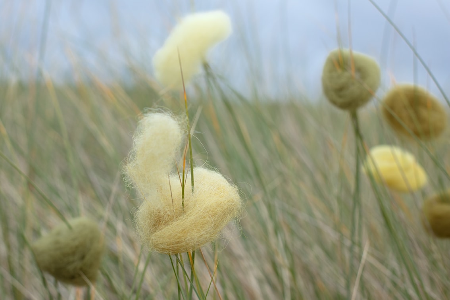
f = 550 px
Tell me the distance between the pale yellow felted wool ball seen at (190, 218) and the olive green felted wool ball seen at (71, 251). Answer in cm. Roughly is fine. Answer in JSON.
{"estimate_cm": 18}

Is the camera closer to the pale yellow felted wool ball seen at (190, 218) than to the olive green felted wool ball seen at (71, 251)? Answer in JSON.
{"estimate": true}

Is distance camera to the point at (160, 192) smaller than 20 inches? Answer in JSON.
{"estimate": true}

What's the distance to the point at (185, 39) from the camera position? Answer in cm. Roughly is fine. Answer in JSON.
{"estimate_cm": 55}

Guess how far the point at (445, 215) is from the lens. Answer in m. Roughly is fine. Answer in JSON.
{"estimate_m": 0.59}

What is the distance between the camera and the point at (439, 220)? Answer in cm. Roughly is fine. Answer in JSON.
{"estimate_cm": 60}

